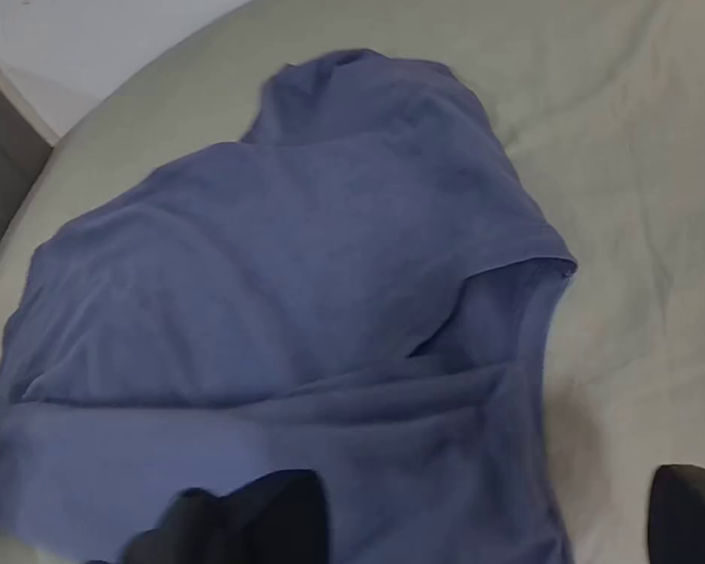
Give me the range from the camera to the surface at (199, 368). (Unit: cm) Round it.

About 27 centimeters from the camera.

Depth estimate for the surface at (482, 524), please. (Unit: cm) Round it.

Roughly 14 centimeters from the viewpoint.

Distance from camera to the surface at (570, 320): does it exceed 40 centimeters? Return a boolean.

False

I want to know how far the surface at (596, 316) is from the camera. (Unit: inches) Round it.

6 inches or so.

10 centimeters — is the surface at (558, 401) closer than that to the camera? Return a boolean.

False

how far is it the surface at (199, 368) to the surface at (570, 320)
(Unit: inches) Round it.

~9 inches

